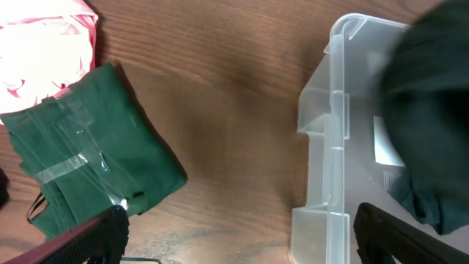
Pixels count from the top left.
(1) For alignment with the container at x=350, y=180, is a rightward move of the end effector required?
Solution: Yes.
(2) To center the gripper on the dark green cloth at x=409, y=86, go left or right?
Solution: Right.
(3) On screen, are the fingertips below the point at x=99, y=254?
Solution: No.
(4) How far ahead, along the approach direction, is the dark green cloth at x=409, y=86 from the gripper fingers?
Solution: 13.7 centimeters.
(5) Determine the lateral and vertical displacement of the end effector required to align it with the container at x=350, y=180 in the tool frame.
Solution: Right: 15.6 centimeters, down: 12.9 centimeters.
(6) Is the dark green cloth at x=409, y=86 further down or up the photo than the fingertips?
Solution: Up.
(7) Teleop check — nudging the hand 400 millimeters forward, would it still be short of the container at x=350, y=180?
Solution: No.
